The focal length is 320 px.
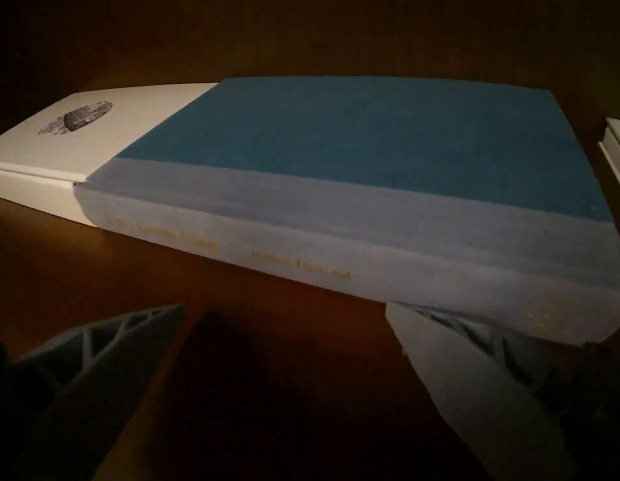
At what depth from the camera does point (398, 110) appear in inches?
6.05

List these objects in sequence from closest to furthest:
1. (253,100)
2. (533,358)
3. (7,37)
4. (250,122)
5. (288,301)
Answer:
1. (533,358)
2. (288,301)
3. (250,122)
4. (253,100)
5. (7,37)

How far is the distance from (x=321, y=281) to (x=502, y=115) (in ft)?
0.378

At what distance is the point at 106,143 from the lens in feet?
0.604

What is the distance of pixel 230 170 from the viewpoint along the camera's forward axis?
0.428 ft

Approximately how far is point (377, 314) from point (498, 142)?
0.084 m

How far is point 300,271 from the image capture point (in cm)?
12.0

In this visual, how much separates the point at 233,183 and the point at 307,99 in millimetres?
86

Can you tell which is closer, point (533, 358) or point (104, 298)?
point (533, 358)

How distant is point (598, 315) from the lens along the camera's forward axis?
77mm

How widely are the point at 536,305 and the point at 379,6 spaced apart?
191 mm

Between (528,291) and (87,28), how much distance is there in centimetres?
40.4

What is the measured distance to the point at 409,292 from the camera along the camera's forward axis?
0.099 meters

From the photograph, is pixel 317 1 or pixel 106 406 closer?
pixel 106 406

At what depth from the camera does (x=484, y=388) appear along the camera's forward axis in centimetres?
6.8

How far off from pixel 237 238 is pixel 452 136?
0.097 m

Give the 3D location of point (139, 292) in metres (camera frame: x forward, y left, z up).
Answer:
(0.134, 0.075, -0.023)

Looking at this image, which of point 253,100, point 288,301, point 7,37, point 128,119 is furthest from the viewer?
point 7,37

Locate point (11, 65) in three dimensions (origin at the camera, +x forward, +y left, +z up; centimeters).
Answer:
(33.0, 40.8, 23.8)

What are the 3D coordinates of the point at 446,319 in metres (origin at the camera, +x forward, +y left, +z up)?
(0.088, -0.038, -0.022)

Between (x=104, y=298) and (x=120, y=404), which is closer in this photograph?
(x=120, y=404)

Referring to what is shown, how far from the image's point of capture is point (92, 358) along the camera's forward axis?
6.7 cm

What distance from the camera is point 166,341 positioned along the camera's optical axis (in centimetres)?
10.1
